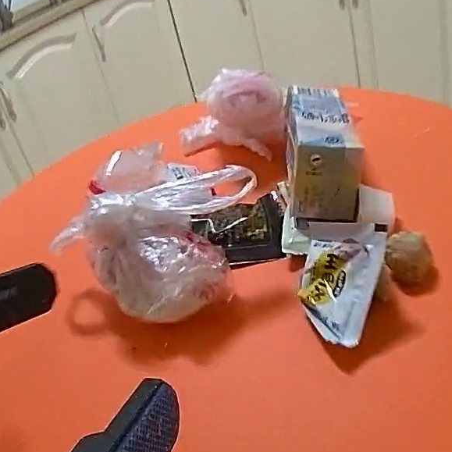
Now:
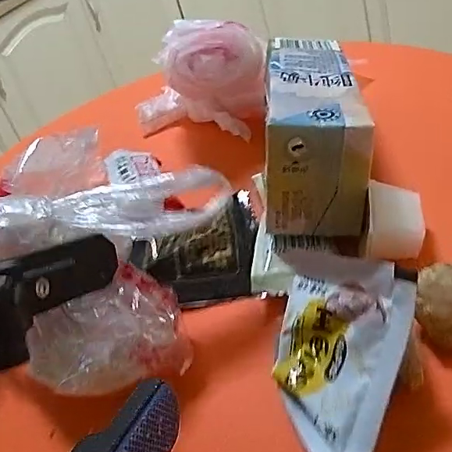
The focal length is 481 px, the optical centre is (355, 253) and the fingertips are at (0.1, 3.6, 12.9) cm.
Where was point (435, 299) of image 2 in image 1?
[399, 249]
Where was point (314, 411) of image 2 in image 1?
[324, 314]
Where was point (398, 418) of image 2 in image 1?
[377, 321]
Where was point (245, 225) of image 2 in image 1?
[276, 213]
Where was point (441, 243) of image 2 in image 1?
[406, 223]
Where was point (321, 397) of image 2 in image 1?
[329, 306]
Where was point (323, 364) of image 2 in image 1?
[331, 287]
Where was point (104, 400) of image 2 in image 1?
[173, 326]
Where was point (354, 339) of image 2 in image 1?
[350, 270]
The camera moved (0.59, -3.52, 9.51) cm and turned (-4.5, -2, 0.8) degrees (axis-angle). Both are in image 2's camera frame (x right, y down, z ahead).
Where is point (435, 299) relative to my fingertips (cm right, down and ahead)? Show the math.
Same point in image 1: (399, 249)
Lens distortion: small
With the camera's turn undone = (399, 249) rotated by (4.5, 2, -0.8) degrees = (416, 210)
Shift in y = 210 - 299 = -89 px
Pixels from centre = 210 - 253 = -43 px
Depth = (focal length × move down - pixels from centre × move ahead) / shift = (481 × (-3.52) - (-43) × 9.51) / (-89) = (-1693.12 - (-408.93)) / (-89) = -1284.19 / (-89) = 14.4 cm
Right of the camera = (x - centre x) × depth / focal length = (435 - 355) × 14.4 / 481 = 2.4 cm
Down from the camera = (y - centre y) × depth / focal length = (299 - 253) × 14.4 / 481 = 1.4 cm
Offset = (right, down, depth) - fingertips = (2.4, 1.4, 14.4) - (0.1, 3.6, 12.9) = (2.3, -2.2, 1.5) cm
Would the fingertips close on that exact spot? no
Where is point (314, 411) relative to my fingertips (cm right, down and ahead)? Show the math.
Same point in image 1: (324, 314)
Lens distortion: small
With the camera's turn undone = (324, 314) rotated by (4.5, 2, -0.8) degrees = (342, 276)
Shift in y = 276 - 411 = -135 px
Pixels from centre = 276 - 253 = 23 px
Depth = (focal length × move down - pixels from centre × move ahead) / shift = (481 × (-3.52) - 23 × 9.51) / (-135) = (-1693.12 - 218.73) / (-135) = -1911.85 / (-135) = 14.2 cm
Right of the camera ≈ -1.3 cm
Down from the camera ≈ 4.8 cm
Offset = (right, down, depth) - fingertips = (-1.3, 4.8, 14.2) - (0.1, 3.6, 12.9) = (-1.4, 1.2, 1.3) cm
Would the fingertips close on that exact spot? maybe
